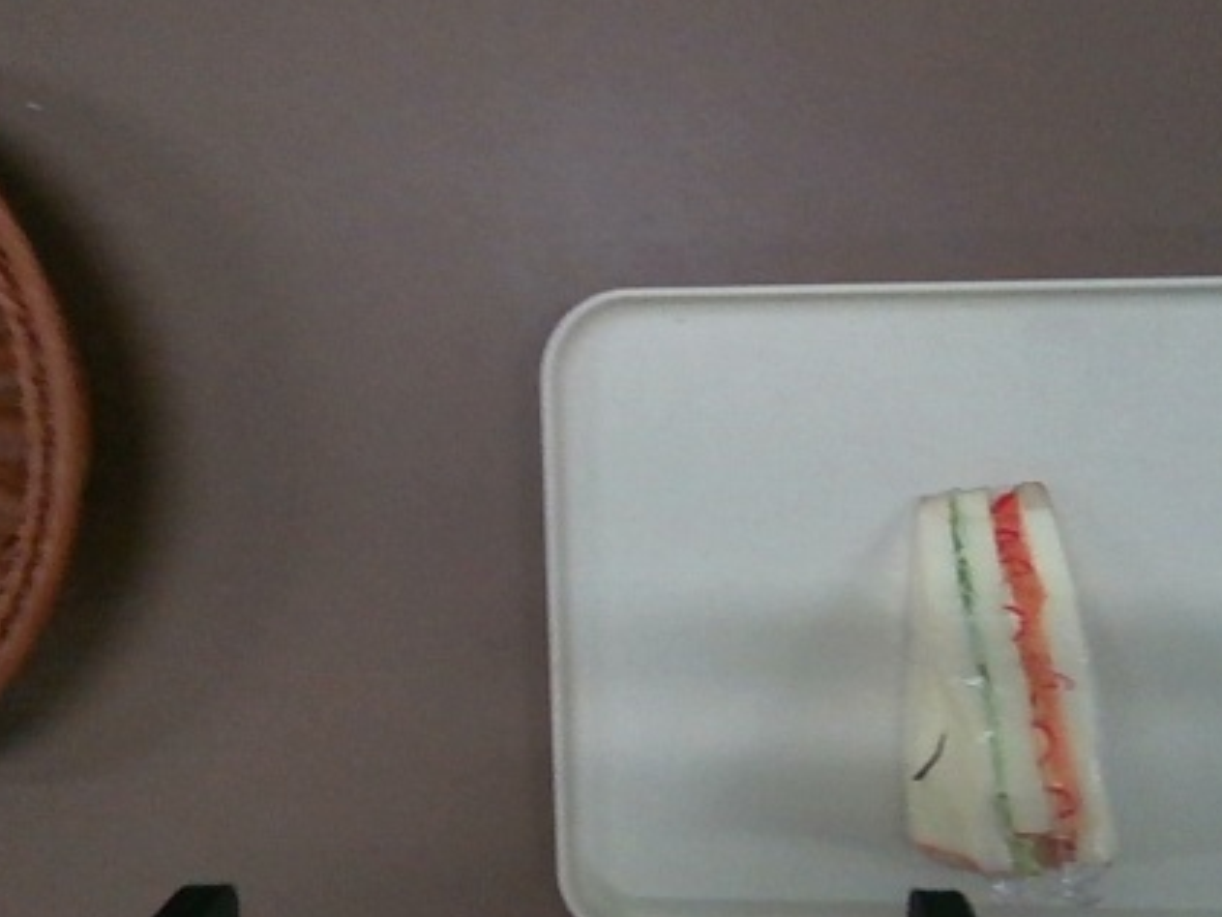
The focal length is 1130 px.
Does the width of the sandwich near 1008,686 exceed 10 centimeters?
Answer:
Nope
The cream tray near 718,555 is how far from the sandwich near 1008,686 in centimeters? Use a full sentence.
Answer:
The direct distance between the sandwich near 1008,686 and the cream tray near 718,555 works out to 12.0 centimeters.
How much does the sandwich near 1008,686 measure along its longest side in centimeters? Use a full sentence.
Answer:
The estimated length of the sandwich near 1008,686 is 14.8 centimeters.
